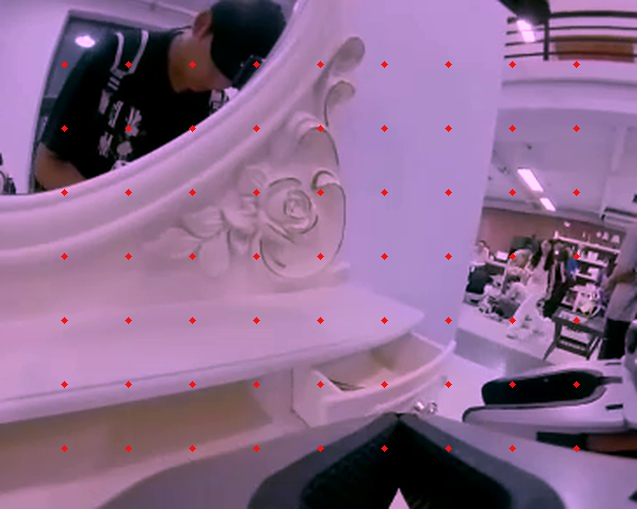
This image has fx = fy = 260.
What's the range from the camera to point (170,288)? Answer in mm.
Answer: 234 mm
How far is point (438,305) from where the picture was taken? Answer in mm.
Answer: 594 mm
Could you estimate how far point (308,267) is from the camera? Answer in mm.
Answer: 309 mm
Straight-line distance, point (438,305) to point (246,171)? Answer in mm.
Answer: 539 mm
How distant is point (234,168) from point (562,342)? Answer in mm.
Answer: 3425 mm
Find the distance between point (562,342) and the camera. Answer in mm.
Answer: 2004 mm
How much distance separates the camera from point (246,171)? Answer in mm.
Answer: 253 mm
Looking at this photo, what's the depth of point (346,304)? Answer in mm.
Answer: 284 mm
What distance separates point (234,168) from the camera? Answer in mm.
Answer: 241 mm
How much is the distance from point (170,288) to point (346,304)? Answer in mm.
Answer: 174 mm
